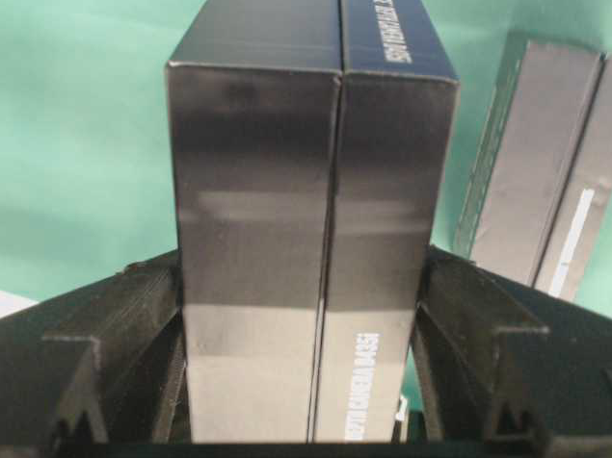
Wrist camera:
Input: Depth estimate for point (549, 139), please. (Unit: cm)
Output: The depth is 28.1 centimetres.
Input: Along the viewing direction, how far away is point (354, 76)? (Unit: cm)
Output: I'd say 10.1 centimetres.
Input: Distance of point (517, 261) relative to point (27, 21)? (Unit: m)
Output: Roughly 0.339 metres.
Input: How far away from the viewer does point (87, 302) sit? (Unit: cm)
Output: Its depth is about 10.9 centimetres.
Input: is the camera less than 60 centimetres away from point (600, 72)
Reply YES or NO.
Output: YES.
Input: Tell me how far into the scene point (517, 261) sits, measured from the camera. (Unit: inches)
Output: Around 11.9 inches.
